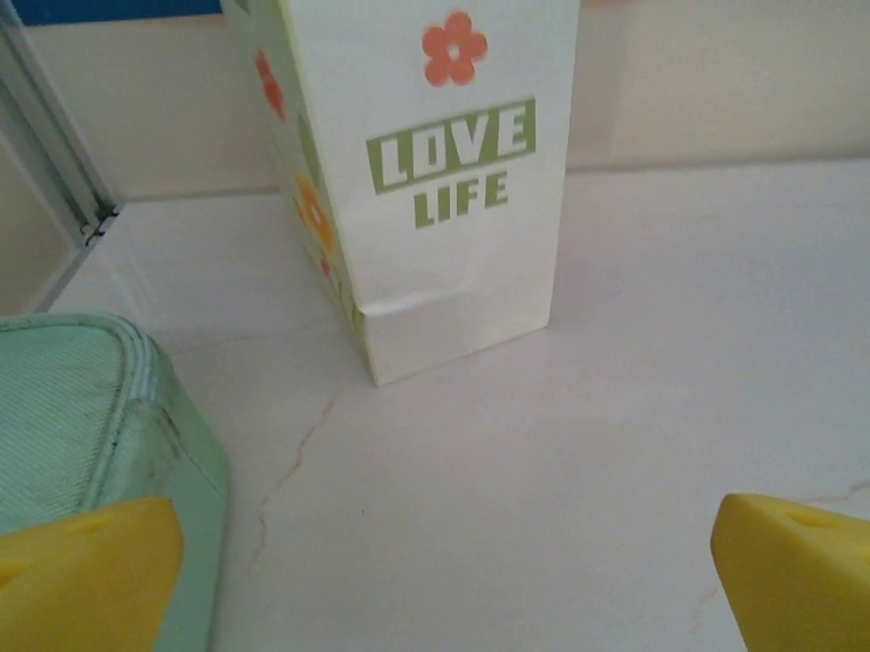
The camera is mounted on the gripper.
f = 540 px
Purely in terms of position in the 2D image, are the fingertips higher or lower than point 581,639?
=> In the 2D image, the fingertips appear higher than point 581,639.
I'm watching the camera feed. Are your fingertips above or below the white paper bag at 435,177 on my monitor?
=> The fingertips appear below the white paper bag at 435,177 in the photo.
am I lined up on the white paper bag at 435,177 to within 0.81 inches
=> no
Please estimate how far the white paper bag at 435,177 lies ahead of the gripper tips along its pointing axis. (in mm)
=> 159 millimetres more.
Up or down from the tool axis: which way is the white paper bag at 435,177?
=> Move up.
